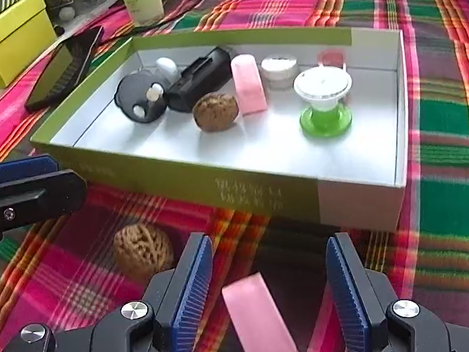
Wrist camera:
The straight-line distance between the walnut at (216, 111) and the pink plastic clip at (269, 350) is 0.148 m.
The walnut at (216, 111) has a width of 0.029 m.
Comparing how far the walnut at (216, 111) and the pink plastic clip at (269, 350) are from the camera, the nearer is the pink plastic clip.
